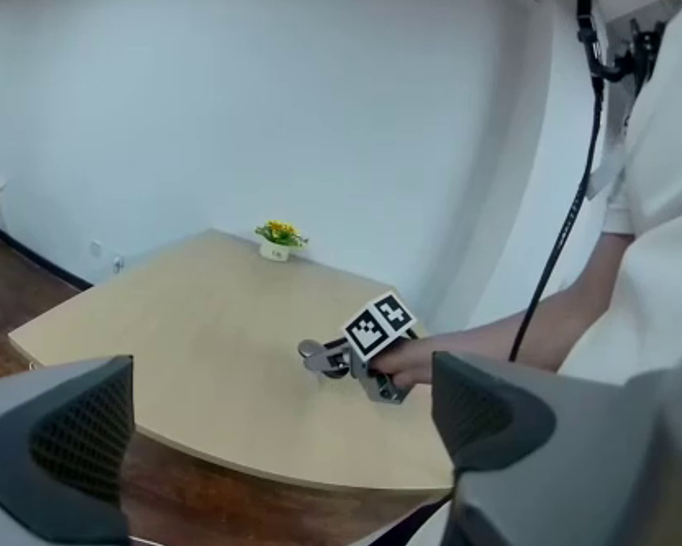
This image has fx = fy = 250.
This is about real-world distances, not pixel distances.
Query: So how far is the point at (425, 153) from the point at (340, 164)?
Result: about 0.428 m
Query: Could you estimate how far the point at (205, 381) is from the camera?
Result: about 0.386 m
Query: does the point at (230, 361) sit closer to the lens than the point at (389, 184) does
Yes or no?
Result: yes
